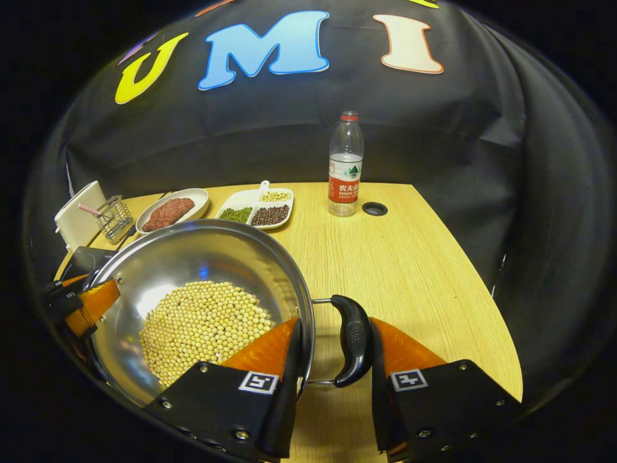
Input: I'm trying to tell which is farther from the camera, the pot at (200, 257) or the surface at (474, 200). Answer in a sentence.
Output: That's the surface at (474, 200).
Input: So how far away from us is the surface at (200, 199) in this picture? Tell me briefly.
Output: Close to 507 mm.
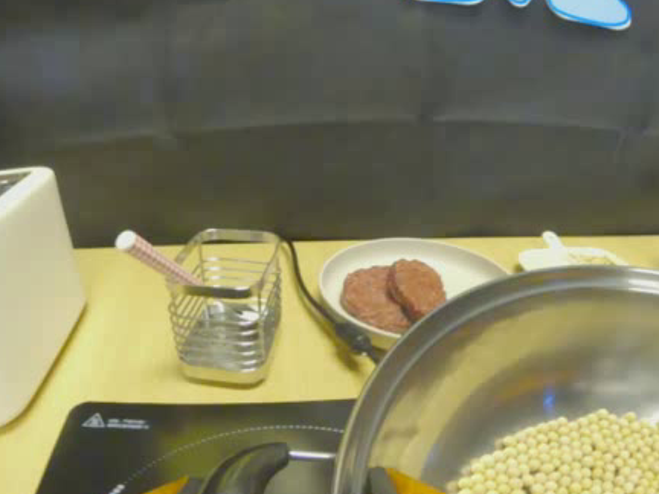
Input: I'm trying to tell which is farther from the camera, the surface at (476, 482) or the black induction cooktop at (153, 442). Answer in a sentence.
Output: That's the black induction cooktop at (153, 442).
Input: So how far away from us is the surface at (55, 484) in this picture? Tell me briefly.
Output: Close to 214 mm.
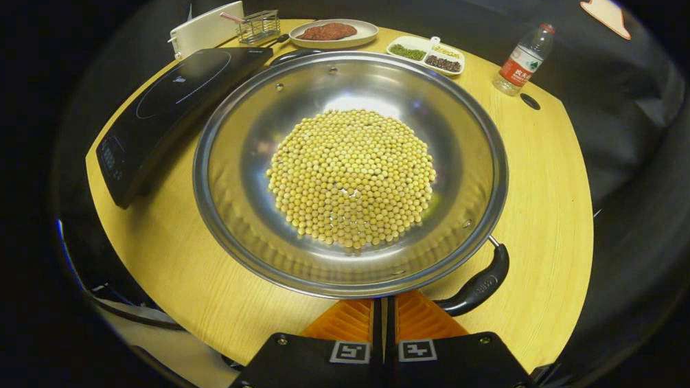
Input: I'm trying to tell which is farther from the camera, the surface at (529, 297) or the surface at (412, 33). Answer in a sentence.
Output: That's the surface at (412, 33).
Input: So how far away from us is the surface at (513, 312) in this picture? Tell me briefly.
Output: Close to 154 mm.
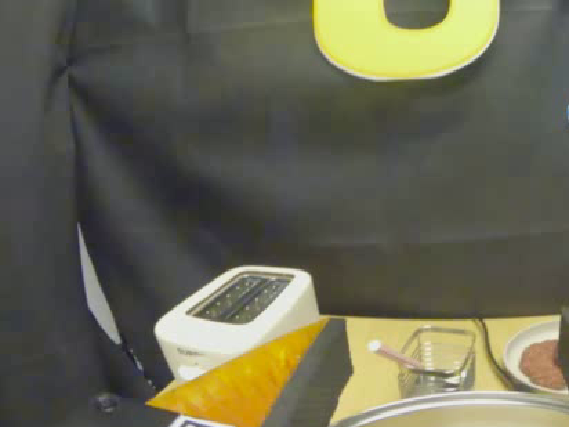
Input: I'm trying to tell which is farther from the camera, the surface at (263, 235) or the surface at (296, 279). Answer in a sentence.
Output: That's the surface at (263, 235).
Input: So how far away from us is the surface at (223, 64) in this picture? Tell me briefly.
Output: Close to 727 mm.
